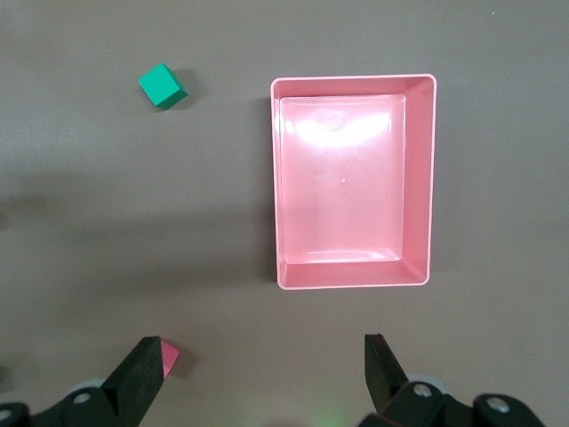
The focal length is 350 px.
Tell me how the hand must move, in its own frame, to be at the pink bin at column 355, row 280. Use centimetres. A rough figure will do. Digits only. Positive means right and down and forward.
(13, 10, 40)
